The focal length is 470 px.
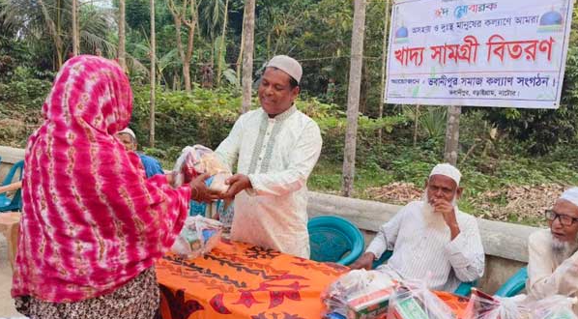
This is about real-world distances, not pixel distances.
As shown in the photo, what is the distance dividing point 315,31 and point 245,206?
1062cm

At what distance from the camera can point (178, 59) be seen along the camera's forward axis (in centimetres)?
1699

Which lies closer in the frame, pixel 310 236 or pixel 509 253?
pixel 509 253

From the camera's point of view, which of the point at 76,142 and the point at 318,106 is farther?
the point at 318,106

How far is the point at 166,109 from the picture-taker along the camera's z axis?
12.0 metres

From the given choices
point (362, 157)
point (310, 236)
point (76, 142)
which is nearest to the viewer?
point (76, 142)

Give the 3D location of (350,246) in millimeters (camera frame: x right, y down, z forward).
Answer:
(430, 613, 3302)

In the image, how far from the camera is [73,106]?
56.5 inches

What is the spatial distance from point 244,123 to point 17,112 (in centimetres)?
1177

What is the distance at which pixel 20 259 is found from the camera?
5.25ft

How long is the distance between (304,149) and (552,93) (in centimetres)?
156

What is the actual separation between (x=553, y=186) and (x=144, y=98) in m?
9.50

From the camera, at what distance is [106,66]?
154cm

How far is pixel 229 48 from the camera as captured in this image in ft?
61.3

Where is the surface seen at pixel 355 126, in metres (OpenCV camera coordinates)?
(0.65, -0.33, 4.67)

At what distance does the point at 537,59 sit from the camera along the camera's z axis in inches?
114

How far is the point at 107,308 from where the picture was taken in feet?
5.17

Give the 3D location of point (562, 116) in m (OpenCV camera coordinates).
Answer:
(4.53, -0.71, 7.90)

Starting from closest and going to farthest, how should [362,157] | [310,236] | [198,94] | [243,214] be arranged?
[243,214] < [310,236] < [362,157] < [198,94]

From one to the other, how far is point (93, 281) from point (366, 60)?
1046 cm

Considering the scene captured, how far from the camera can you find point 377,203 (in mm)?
3630

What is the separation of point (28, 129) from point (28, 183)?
11.4 metres

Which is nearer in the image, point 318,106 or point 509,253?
point 509,253
